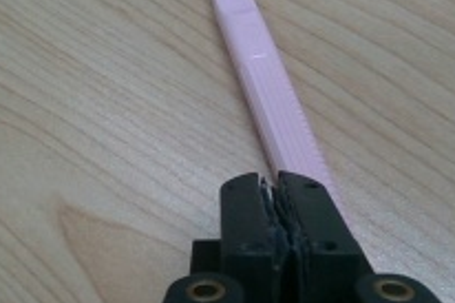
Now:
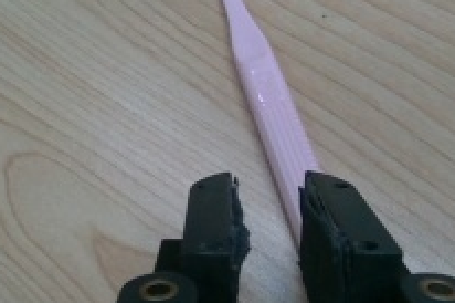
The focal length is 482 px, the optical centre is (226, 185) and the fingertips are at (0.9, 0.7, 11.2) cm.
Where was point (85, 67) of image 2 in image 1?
[51, 29]
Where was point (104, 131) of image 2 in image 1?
[72, 96]
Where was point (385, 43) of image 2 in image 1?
out of view
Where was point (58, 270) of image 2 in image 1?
[20, 245]
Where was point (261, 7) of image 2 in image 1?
out of view
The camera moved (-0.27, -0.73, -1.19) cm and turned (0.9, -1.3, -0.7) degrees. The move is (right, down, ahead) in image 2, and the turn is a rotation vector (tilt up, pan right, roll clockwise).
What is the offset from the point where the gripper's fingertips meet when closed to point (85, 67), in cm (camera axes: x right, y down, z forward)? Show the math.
Match in image 1: (51, 29)
Lens distortion: small
Corrected for the turn = (51, 29) rotated by (-0.9, 1.3, 0.7) degrees = (66, 36)
Disparity in y = 36 - 67 = -31 px
Pixels from centre = 36 - 185 = -149 px
Depth = (focal length * move down - pixels from centre * move ahead) / disparity = (482 * (-0.73) - (-149) * (-1.19)) / (-31) = (-351.86 - 177.31) / (-31) = -529.17 / (-31) = 17.1 cm
Right of the camera = (x - centre x) * depth / focal length = (85 - 226) * 17.1 / 482 = -5.0 cm
Down from the camera = (y - centre y) * depth / focal length = (67 - 185) * 17.1 / 482 = -4.2 cm
From the fingertips = (right, down, depth) - fingertips = (-5.0, -4.2, 17.1) - (0.9, 0.7, 11.2) = (-5.9, -4.9, 5.9) cm
Between the fingers? no
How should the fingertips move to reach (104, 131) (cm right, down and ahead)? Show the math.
Match in image 1: (72, 96)
Lens distortion: small
Corrected for the turn = (72, 96) rotated by (-0.9, 1.3, 0.7) degrees = (85, 103)
Disparity in y = 103 - 131 = -28 px
Pixels from centre = 103 - 185 = -82 px
Depth = (focal length * move down - pixels from centre * move ahead) / disparity = (482 * (-0.73) - (-82) * (-1.19)) / (-28) = (-351.86 - 97.58) / (-28) = -449.44 / (-28) = 16.1 cm
Right of the camera = (x - centre x) * depth / focal length = (104 - 226) * 16.1 / 482 = -4.1 cm
Down from the camera = (y - centre y) * depth / focal length = (131 - 185) * 16.1 / 482 = -1.8 cm
From the fingertips = (right, down, depth) - fingertips = (-4.1, -1.8, 16.1) - (0.9, 0.7, 11.2) = (-5.0, -2.5, 4.9) cm
Between the fingers? no
